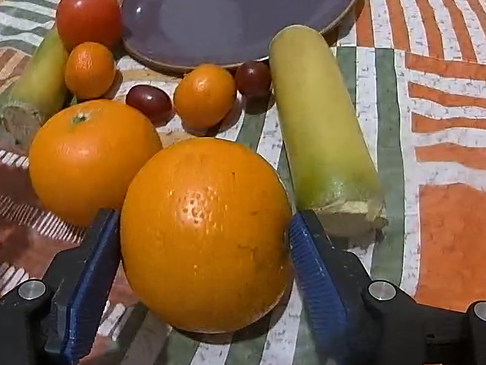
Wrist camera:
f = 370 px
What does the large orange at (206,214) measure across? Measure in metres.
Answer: 0.049
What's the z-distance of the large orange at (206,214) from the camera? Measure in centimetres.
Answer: 10.1
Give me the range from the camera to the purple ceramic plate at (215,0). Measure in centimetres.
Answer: 28.2
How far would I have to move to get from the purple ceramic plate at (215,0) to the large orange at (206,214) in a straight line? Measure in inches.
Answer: 8.7
